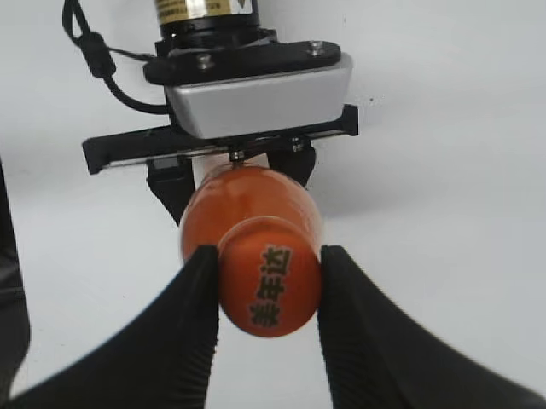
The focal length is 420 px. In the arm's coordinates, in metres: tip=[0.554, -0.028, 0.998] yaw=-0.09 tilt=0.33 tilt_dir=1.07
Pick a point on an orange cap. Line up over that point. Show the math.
Orange cap: pixel (270, 287)
Where the gripper would land: (270, 277)
Gap right in the image ≈ -0.002 m
Gap up in the image ≈ 0.003 m
Image right, in the arm's axes = (cos(yaw), sin(yaw)) = (cos(-0.09), sin(-0.09)) = (0.996, -0.090)
Image up, in the arm's axes = (-sin(yaw), cos(yaw)) = (0.090, 0.996)
Move = gap right · image right + gap up · image up = -0.002 · (0.996, -0.090) + 0.003 · (0.090, 0.996) = (-0.002, 0.003) m
Goal = tip + move = (0.554, -0.028) + (-0.002, 0.003) = (0.552, -0.025) m
Length of the move = √((-0.002)² + 0.003²) = 0.004 m
Lined up already (within 0.02 m)? 0.004 < 0.02, so yes
